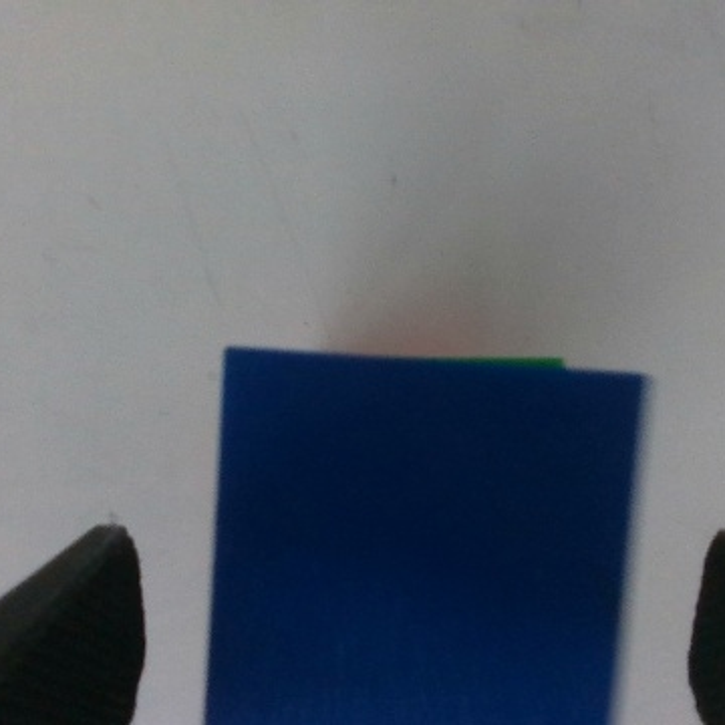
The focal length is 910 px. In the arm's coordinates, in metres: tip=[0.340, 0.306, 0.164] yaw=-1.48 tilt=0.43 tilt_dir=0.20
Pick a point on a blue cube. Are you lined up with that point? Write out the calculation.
Blue cube: at (421, 534)
Going straight down, the gripper lands at: (412, 560)
Offset right in the image: about 0.001 m
Offset up in the image: about 0.004 m
Image right, in the arm's axes = (cos(yaw), sin(yaw)) = (cos(-1.48), sin(-1.48)) = (0.091, -0.996)
Image up, in the arm's axes = (-sin(yaw), cos(yaw)) = (0.996, 0.091)
Move = offset right * image right + offset up * image up = 0.001 * (0.091, -0.996) + 0.004 * (0.996, 0.091) = (0.004, -0.001) m
New position = tip + move = (0.340, 0.306) + (0.004, -0.001) = (0.344, 0.305) m
Distance to move = sqrt(0.004^2 + (-0.001)^2) = 0.004 m
Lined up (within 0.02 m)? 0.004 < 0.02, so yes
